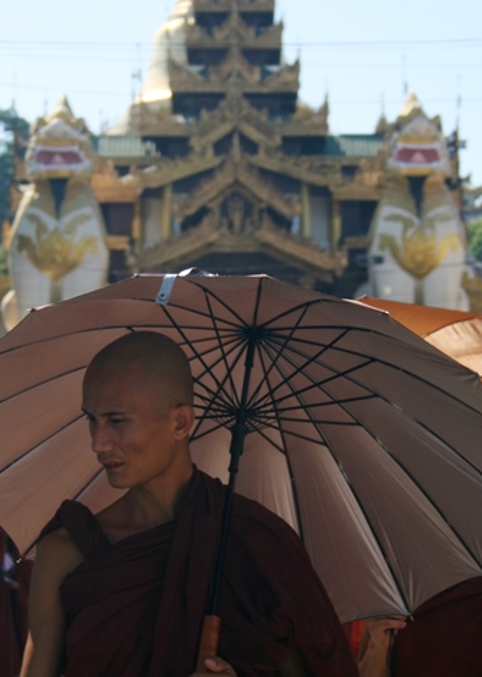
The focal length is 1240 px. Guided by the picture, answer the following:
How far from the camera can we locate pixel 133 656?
7.22 ft

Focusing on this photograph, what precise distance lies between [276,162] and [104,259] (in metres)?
5.64

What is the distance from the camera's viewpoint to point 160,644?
2181mm

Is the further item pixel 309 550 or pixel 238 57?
pixel 238 57

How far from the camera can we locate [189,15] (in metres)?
39.4

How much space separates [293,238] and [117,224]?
4694mm

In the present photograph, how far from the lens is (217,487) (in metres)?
2.44

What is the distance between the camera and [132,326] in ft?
8.77

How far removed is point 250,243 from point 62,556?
1022 inches

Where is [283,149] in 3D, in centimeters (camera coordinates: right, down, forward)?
(110, -489, 3213)

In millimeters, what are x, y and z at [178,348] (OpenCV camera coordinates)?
(-124, 20, 2453)

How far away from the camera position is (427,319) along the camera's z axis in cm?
377

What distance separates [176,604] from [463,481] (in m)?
0.73

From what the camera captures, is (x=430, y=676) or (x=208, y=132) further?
(x=208, y=132)

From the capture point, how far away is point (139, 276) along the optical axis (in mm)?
2369

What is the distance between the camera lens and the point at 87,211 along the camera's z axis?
26.2 meters

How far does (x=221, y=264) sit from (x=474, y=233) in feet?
67.3

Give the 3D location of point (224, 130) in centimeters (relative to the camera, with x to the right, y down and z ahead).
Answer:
(-40, -499, 2988)

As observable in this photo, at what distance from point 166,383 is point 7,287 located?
27.1 metres

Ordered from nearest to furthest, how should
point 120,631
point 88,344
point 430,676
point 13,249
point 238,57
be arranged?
1. point 120,631
2. point 88,344
3. point 430,676
4. point 13,249
5. point 238,57

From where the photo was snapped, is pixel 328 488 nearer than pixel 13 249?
Yes

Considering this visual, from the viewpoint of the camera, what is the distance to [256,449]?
2969 millimetres

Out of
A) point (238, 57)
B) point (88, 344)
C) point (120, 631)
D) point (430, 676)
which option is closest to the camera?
point (120, 631)
